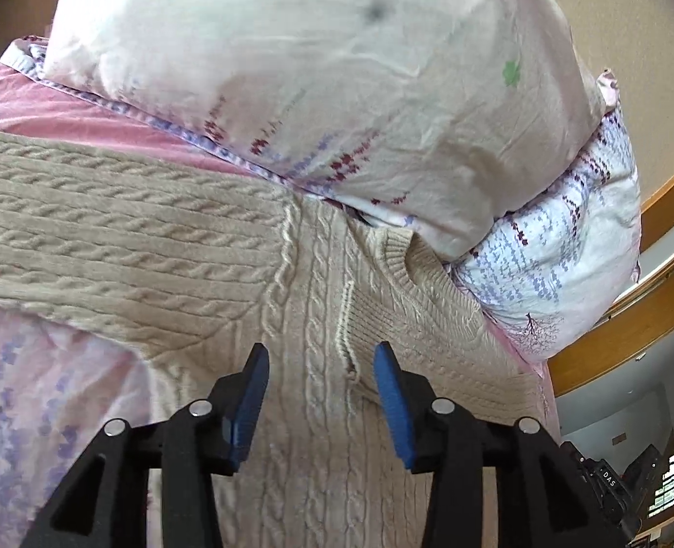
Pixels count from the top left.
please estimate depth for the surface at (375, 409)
About 7.2 inches from the camera.
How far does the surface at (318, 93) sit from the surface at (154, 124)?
Approximately 5.6 inches.
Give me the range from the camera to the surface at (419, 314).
The surface at (419, 314) sits about 10.9 inches away.
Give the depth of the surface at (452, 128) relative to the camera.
Depth: 7.5 inches.
